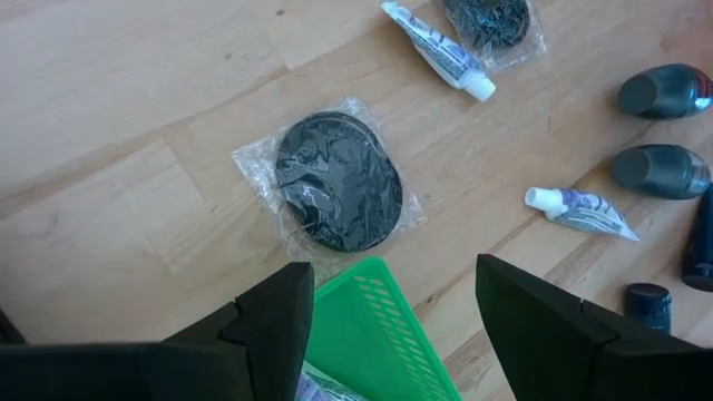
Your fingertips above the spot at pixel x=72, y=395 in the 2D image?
Yes.

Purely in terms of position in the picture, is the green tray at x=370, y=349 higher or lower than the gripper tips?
The green tray at x=370, y=349 is lower in the picture.

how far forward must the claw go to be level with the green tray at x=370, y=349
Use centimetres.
Something like 10.6cm.

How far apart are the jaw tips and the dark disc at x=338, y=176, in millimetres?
About 142mm straight-line.

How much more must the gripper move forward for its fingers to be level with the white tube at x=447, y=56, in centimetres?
17.7cm along the approach axis.

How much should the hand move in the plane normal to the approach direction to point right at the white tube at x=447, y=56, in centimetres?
Move the gripper 5.1cm to the right and 6.7cm up.

